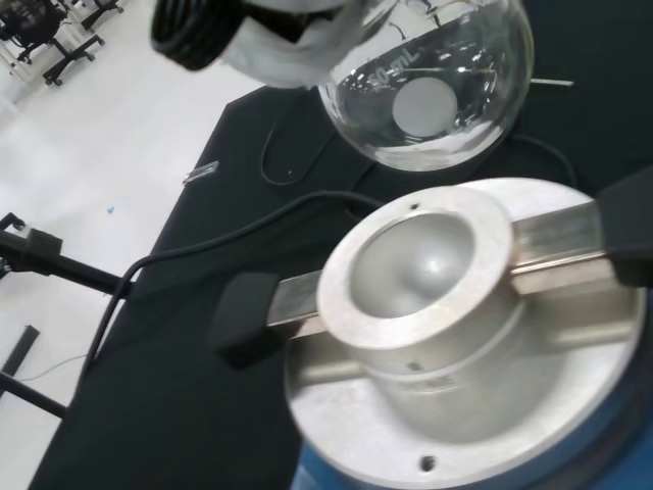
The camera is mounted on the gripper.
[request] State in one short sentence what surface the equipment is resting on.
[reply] The equipment is on a black tabletop.
[request] What is the depth separation between the surface at [177, 238] and the surface at [115, 89], the farther of the two? Roughly is fine.
[reply] 3930 millimetres
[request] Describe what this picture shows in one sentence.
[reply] A round glass flask is near a silver metal block with a rounded hollow, which sits on a round metal plate on a black table.
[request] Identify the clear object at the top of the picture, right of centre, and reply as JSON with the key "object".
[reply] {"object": "round glass flask"}
[request] please estimate depth for the point near [423, 276]
Roughly is fine.
[reply] 239 millimetres
[request] Checking: how far is the surface at [117, 70] from my camera right now? Roughly is fine.
[reply] 4891 millimetres
